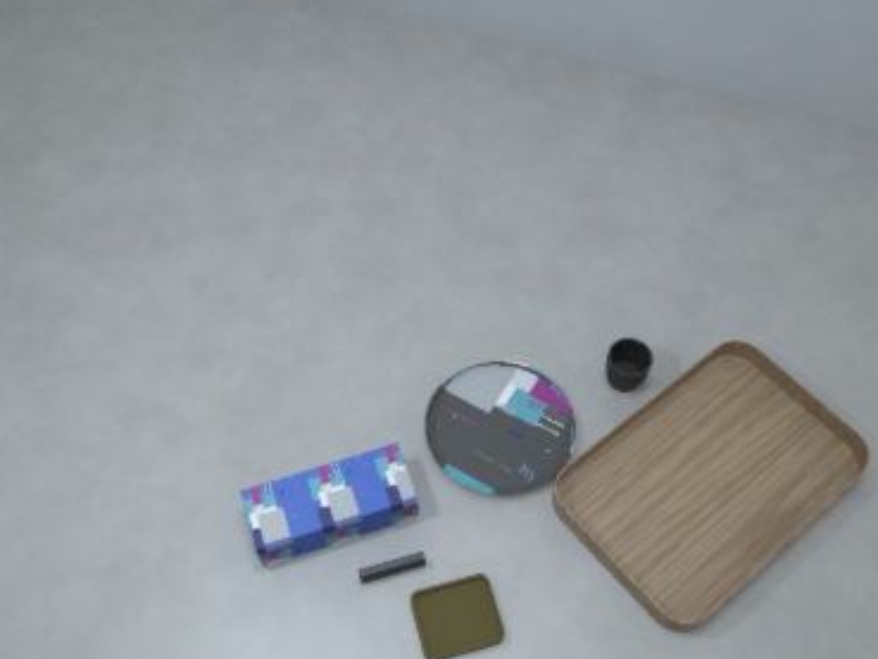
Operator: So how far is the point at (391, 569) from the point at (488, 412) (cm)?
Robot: 22.0 cm
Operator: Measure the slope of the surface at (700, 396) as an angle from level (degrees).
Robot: 0°
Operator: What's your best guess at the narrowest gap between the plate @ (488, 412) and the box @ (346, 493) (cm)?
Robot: 3.5 cm
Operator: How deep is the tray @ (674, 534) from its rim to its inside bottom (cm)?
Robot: 2.9 cm
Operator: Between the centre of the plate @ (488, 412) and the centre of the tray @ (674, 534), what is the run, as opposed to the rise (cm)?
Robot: 23.7 cm
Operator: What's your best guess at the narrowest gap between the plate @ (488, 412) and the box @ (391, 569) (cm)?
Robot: 8.9 cm
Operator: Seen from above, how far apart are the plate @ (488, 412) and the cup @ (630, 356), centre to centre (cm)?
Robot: 16.5 cm
